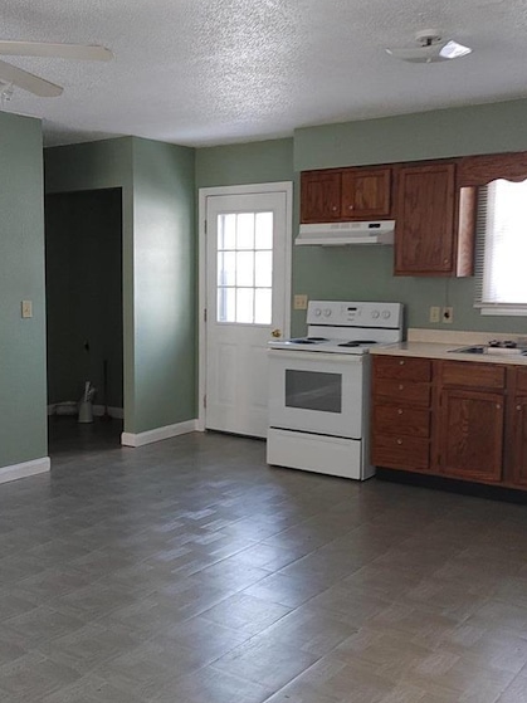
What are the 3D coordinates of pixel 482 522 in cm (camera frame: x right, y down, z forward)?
(124, 97, 465)

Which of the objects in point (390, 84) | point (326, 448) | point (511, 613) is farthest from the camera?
point (326, 448)

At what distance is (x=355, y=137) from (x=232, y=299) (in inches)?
71.5

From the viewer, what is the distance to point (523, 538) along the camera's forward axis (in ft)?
14.4

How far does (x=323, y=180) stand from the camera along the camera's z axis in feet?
19.1

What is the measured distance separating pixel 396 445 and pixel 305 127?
236 centimetres

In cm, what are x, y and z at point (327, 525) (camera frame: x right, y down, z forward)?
(36, 97, 451)

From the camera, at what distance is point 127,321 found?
636 centimetres

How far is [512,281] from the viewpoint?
17.4 ft

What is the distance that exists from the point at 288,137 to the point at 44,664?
180 inches

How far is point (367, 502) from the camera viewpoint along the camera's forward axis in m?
4.98

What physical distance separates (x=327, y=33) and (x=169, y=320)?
349 cm

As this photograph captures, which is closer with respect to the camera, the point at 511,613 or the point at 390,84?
the point at 511,613

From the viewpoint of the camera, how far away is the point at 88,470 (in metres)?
5.63

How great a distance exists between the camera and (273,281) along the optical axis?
655cm

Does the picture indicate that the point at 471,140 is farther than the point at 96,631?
Yes

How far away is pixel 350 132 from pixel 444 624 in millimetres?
3521

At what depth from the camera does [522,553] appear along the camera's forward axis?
4.14 metres

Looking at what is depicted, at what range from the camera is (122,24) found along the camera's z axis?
11.0ft

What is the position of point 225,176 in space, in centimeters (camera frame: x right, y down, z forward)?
(-32, -145, 669)

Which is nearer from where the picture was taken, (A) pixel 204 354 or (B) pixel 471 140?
(B) pixel 471 140

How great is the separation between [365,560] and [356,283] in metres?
2.56

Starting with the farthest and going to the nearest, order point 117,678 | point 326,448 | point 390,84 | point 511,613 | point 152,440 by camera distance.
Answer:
point 152,440
point 326,448
point 390,84
point 511,613
point 117,678
